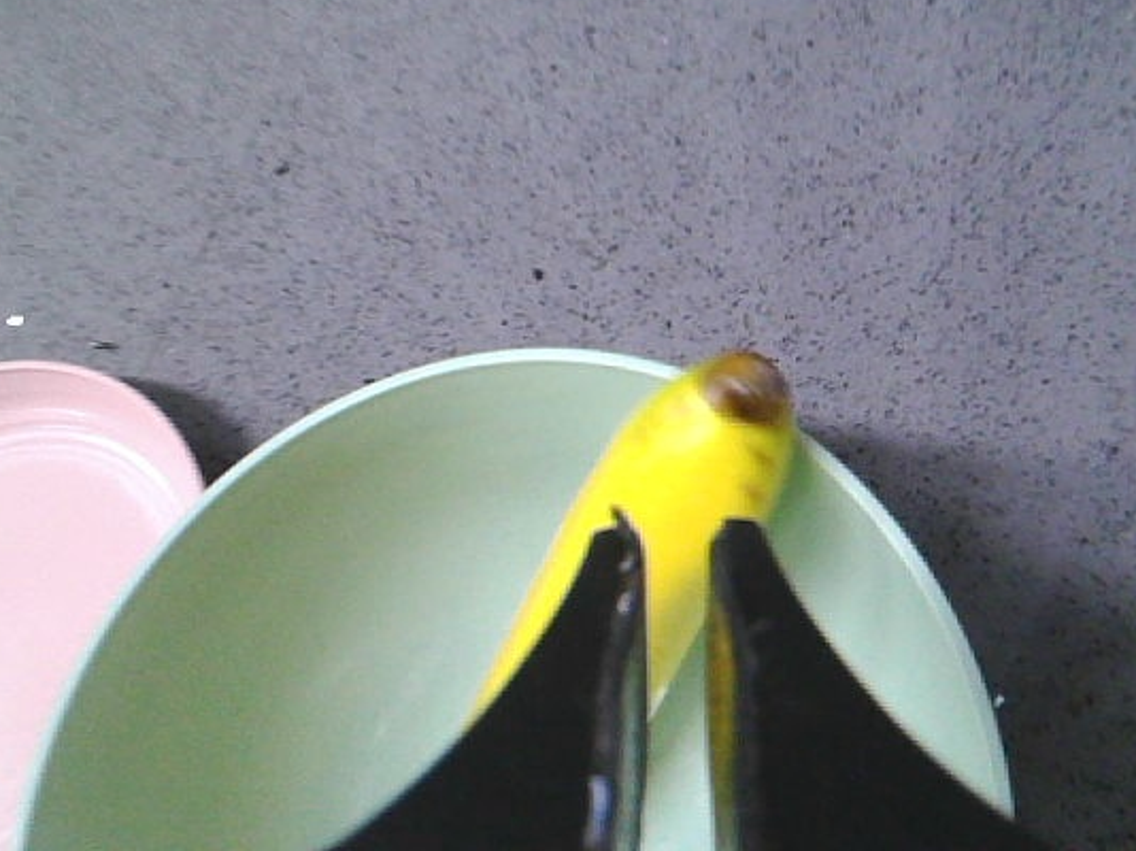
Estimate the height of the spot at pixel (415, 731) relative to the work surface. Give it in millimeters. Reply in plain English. Measured up from the work surface, the spot at pixel (415, 731) is at 16 millimetres.
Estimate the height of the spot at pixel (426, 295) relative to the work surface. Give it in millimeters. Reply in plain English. Measured up from the work surface, the spot at pixel (426, 295) is at 0 millimetres.
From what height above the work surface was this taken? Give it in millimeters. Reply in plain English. The lens's height over the work surface is 299 millimetres.
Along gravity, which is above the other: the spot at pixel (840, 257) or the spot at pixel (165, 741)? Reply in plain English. Of the spot at pixel (840, 257) and the spot at pixel (165, 741), the spot at pixel (165, 741) is higher.
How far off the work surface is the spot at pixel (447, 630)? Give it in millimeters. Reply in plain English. Measured up from the work surface, the spot at pixel (447, 630) is at 27 millimetres.
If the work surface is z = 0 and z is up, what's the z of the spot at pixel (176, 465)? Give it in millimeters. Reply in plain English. Relative to the work surface, the height of the spot at pixel (176, 465) is 21 millimetres.
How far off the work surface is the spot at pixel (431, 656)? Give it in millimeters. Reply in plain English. Measured up from the work surface, the spot at pixel (431, 656) is at 24 millimetres.
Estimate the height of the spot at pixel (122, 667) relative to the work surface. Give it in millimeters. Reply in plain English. The spot at pixel (122, 667) is 82 millimetres above the work surface.
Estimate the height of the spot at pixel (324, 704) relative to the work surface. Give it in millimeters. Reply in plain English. Relative to the work surface, the height of the spot at pixel (324, 704) is 33 millimetres.
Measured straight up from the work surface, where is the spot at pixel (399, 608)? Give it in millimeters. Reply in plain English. Measured up from the work surface, the spot at pixel (399, 608) is at 37 millimetres.
